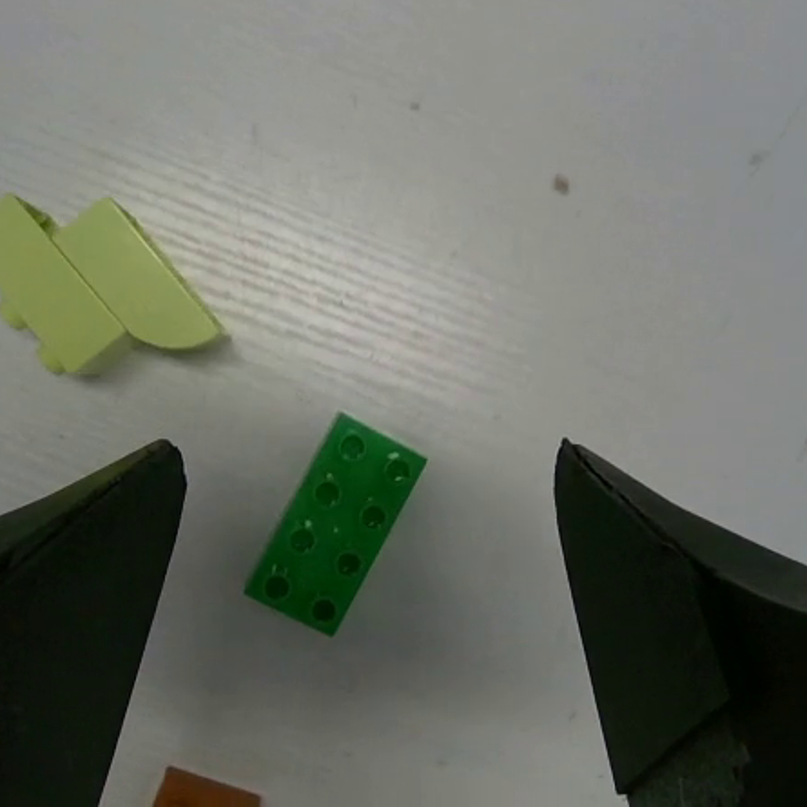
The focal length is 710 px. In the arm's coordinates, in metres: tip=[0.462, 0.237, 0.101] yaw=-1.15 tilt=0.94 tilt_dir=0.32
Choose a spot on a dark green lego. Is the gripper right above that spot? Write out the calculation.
Dark green lego: pixel (343, 512)
Spot straight below the gripper: (346, 447)
Gap right in the picture ≈ 0.000 m
Gap up in the picture ≈ -0.021 m
Picture right, in the arm's axes = (cos(yaw), sin(yaw)) = (cos(-1.15), sin(-1.15)) = (0.408, -0.913)
Picture up, in the arm's axes = (-sin(yaw), cos(yaw)) = (0.913, 0.408)
Move = gap right × picture right + gap up × picture up = 0.000 × (0.408, -0.913) + (-0.021) × (0.913, 0.408) = (-0.019, -0.009) m
Target = tip + move = (0.462, 0.237) + (-0.019, -0.009) = (0.443, 0.228) m
Distance to move = √((-0.019)² + (-0.009)²) = 0.021 m
Lined up (within 0.02 m)? 0.021 ≥ 0.02, so no
